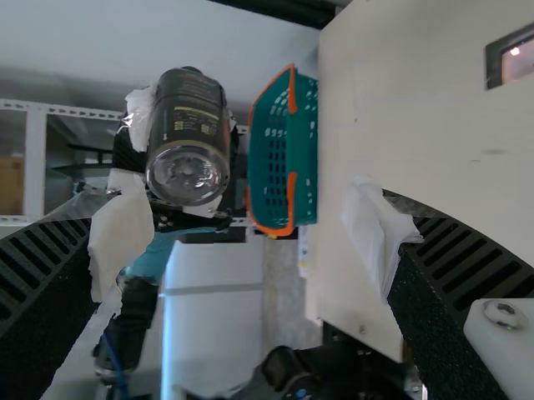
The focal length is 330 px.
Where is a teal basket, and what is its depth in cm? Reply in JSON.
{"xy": [294, 89], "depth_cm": 67.4}
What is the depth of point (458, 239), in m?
0.079
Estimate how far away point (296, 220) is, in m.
0.698
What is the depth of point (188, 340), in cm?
249.9
